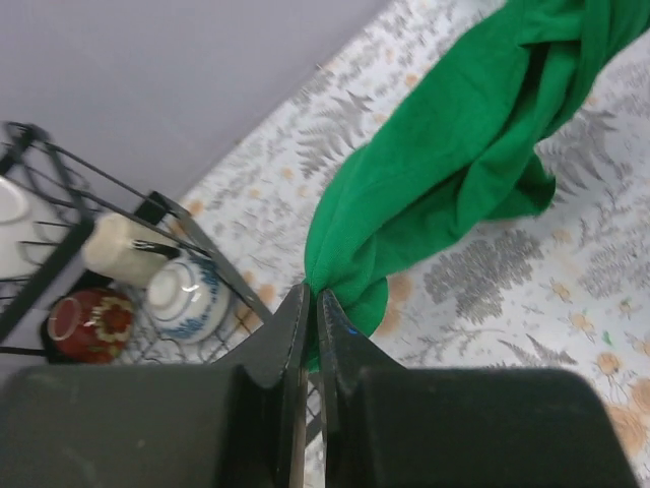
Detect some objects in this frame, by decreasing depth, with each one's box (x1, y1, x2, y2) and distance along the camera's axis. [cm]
red mug: [47, 289, 133, 364]; 52.9 cm
beige mug: [82, 214, 176, 288]; 50.9 cm
white and blue bowl: [145, 256, 231, 344]; 48.2 cm
black metal dish rack: [0, 122, 271, 363]; 45.4 cm

